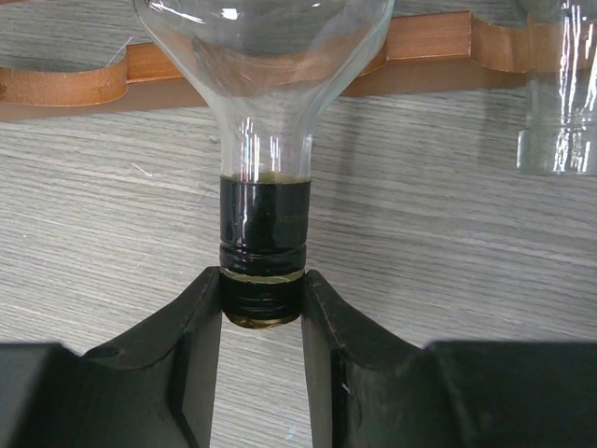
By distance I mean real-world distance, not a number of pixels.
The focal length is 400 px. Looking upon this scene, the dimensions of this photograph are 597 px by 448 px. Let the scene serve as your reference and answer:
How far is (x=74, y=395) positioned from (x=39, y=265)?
20.3 cm

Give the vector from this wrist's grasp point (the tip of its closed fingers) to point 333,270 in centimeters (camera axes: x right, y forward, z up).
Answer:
(3.0, 4.0, -0.1)

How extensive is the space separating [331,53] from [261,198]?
48 mm

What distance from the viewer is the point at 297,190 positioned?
131mm

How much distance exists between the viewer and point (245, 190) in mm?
127

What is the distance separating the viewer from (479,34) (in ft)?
0.45

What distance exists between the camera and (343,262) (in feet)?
0.61

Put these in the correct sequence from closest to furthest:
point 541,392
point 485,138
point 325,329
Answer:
point 541,392 → point 325,329 → point 485,138

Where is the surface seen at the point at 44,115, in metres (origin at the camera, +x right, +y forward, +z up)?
(-0.126, 0.191, 0.054)

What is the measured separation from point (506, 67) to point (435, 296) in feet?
0.31

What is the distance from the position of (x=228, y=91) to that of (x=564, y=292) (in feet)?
0.52

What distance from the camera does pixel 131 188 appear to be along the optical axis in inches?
7.77

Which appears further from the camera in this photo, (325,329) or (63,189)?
(63,189)

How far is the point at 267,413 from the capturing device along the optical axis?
0.20 meters

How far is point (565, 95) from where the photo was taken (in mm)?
136

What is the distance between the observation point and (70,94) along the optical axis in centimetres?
17.4

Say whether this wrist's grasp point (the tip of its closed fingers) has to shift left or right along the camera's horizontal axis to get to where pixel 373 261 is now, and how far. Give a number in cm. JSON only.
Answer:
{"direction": "right", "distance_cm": 4.8}

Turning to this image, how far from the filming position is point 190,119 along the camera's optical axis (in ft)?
0.62

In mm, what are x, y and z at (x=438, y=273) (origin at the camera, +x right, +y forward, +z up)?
(61, 182, -22)

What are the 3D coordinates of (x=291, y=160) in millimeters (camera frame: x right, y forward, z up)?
(-2, 130, 20)

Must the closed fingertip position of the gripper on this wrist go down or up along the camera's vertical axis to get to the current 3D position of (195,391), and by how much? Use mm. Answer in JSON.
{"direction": "down", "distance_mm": 20}

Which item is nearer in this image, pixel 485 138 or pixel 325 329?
pixel 325 329

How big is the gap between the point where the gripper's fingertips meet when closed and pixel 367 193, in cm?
6.5

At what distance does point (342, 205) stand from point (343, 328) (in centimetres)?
10.0

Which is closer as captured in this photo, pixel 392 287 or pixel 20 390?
pixel 20 390

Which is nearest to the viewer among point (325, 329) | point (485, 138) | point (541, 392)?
point (541, 392)

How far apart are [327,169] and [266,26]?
0.08m
